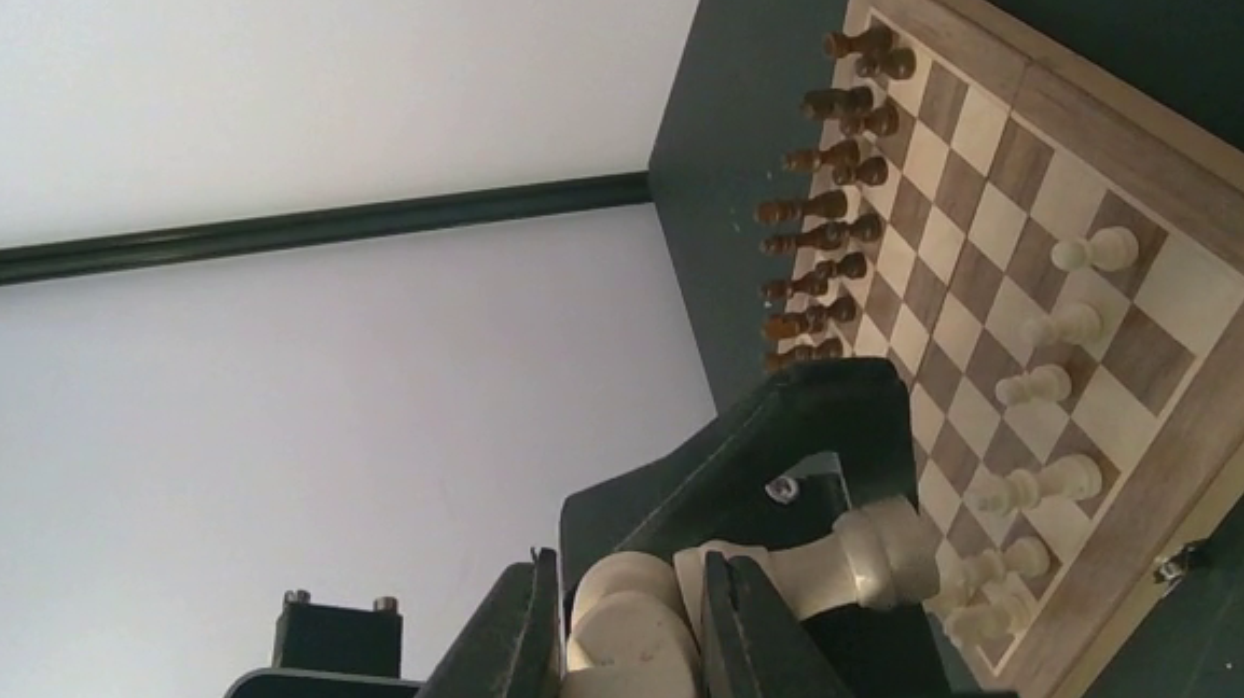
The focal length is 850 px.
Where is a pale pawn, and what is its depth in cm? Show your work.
Location: (1111, 250)
Endpoints: (1053, 248), (1137, 248)
Size in pixels = 1137 - 1053 = 84 px
Real size ≈ 3.0 cm
Distance from the camera = focal length · real size / size in pixels = 850 · 3.0 / 84 = 30.4 cm
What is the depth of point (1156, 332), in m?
0.296
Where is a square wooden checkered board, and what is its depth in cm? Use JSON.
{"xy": [1018, 154], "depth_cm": 34.8}
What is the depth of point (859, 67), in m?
0.423
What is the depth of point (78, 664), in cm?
75.1
